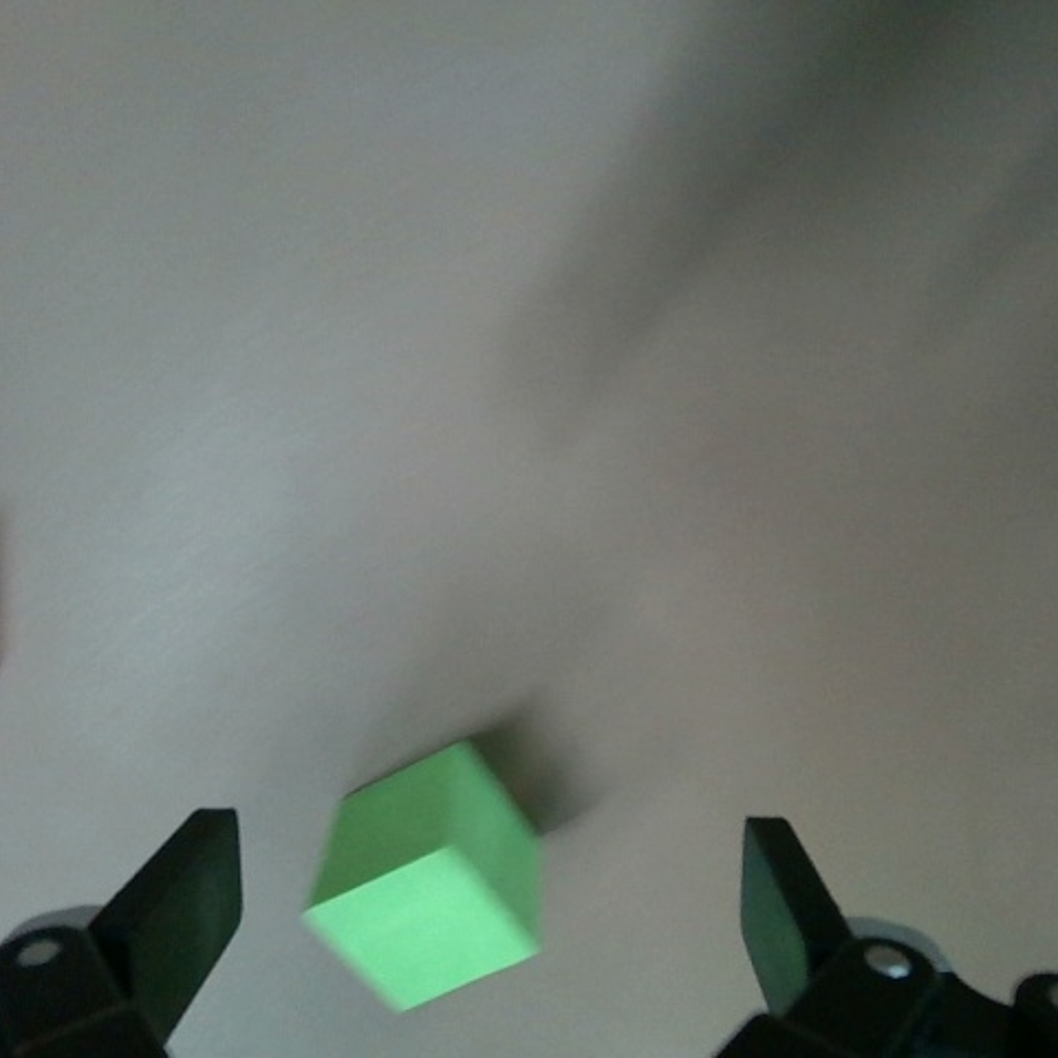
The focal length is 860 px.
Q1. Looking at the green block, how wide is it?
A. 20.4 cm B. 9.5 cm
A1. B.

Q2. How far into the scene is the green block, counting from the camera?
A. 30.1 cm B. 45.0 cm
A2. A.

